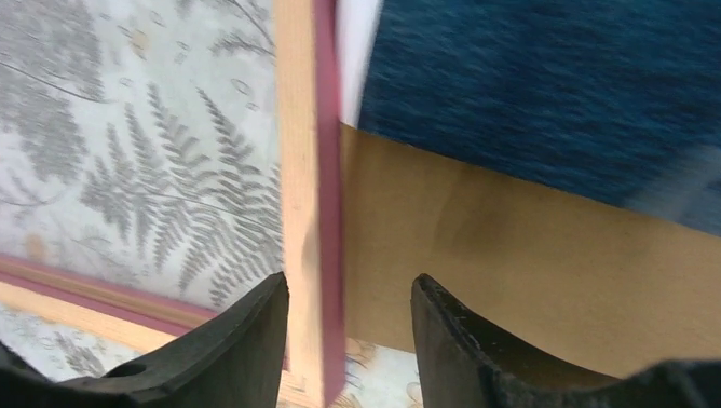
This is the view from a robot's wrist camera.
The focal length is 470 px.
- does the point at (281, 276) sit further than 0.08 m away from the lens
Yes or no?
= yes
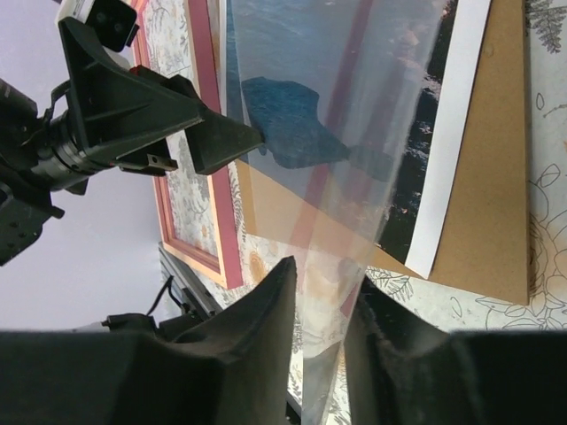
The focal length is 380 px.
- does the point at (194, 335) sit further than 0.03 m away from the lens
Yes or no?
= yes
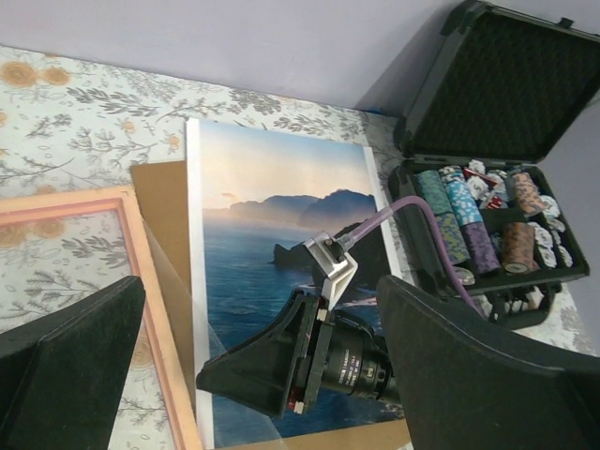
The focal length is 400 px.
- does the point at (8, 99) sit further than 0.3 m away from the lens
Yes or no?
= yes
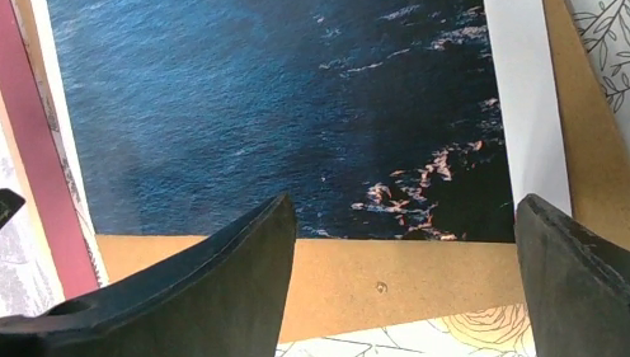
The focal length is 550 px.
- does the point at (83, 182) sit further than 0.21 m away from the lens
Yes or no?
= yes
